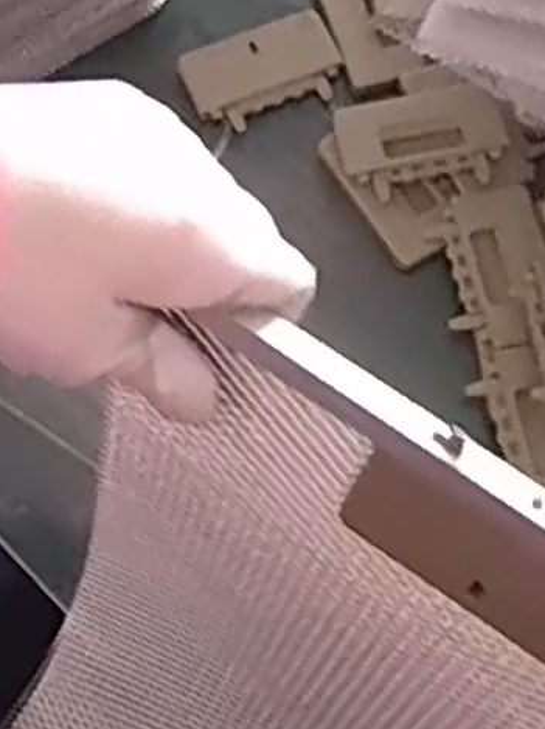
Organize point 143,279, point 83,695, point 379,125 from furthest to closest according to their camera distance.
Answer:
point 379,125, point 83,695, point 143,279

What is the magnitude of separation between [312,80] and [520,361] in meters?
0.198

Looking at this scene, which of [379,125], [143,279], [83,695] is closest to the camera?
[143,279]

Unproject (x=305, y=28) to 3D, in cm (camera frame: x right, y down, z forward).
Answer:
(1.8, -19.1, 58.5)

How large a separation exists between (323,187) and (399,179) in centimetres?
5.1

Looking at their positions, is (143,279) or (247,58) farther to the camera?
(247,58)

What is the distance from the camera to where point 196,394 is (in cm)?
29.3

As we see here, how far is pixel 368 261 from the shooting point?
0.578 m

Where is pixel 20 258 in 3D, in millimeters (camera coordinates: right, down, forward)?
(-63, -27, 256)

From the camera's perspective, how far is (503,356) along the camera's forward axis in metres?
0.510

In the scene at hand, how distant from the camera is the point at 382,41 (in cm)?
58.4

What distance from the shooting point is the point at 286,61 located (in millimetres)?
584

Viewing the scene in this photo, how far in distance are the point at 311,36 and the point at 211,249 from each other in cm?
36.2

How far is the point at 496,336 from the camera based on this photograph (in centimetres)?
51.3

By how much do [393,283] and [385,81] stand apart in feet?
0.373

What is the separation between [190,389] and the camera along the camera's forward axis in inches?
11.43

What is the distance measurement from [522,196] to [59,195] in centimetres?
34.1

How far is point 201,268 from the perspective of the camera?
26.2 centimetres

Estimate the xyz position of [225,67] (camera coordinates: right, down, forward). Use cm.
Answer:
(-2.7, -16.8, 58.0)

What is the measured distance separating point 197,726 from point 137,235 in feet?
0.953

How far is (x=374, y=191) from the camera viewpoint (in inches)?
21.52

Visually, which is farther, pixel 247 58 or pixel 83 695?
pixel 247 58
